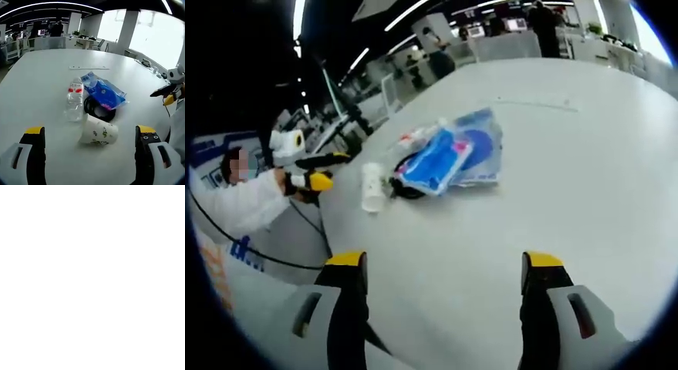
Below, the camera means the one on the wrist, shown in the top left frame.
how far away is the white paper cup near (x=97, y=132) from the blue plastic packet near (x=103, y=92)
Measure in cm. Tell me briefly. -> Somewhere around 15.5 cm.
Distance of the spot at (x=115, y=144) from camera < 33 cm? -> Yes
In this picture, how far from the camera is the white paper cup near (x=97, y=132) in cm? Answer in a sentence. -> Its depth is about 14.8 cm.
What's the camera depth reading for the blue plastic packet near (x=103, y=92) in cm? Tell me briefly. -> 27.9 cm from the camera.
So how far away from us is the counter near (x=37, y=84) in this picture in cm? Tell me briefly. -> 29.5 cm or so.
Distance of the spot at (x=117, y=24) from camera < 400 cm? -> Yes
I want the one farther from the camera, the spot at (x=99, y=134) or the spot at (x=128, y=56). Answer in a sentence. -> The spot at (x=128, y=56) sits farther back.
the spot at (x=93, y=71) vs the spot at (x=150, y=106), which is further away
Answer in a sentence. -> The spot at (x=93, y=71) lies farther out.
